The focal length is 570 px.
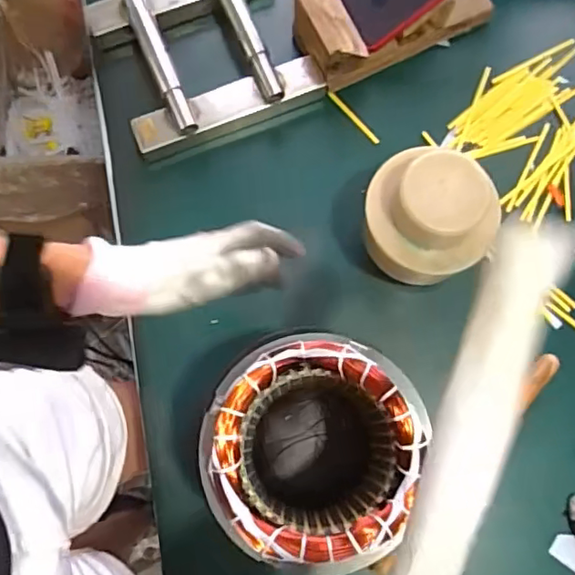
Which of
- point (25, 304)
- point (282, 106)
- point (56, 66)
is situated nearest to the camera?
point (25, 304)

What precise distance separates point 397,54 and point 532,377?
353mm

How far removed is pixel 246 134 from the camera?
0.59 metres

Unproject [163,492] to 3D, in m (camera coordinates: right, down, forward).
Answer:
(-0.119, 0.197, 0.548)

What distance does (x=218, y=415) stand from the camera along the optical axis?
1.298 ft

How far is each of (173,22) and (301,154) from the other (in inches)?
7.88

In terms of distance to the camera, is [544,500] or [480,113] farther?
[480,113]

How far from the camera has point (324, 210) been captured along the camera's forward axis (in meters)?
0.58

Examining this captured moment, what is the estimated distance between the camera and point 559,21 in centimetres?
62.3

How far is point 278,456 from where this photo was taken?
1.659 feet

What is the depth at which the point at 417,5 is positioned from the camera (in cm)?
57.0

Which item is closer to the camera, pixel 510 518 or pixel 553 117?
pixel 510 518

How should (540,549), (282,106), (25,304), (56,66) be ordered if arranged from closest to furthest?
(25,304) → (540,549) → (282,106) → (56,66)

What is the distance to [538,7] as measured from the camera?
0.63 meters

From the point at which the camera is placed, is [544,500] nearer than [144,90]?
Yes

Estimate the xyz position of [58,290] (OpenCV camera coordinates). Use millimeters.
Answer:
(-141, 2, 356)

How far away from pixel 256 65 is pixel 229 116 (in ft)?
0.18

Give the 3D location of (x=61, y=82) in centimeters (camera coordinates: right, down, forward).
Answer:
(-47.2, -42.8, 121.1)

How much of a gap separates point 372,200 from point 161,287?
0.20 metres

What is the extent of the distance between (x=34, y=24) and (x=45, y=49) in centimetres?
5.9

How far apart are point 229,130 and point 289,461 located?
32.9 centimetres

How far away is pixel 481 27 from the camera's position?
617mm

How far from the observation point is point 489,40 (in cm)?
61.5
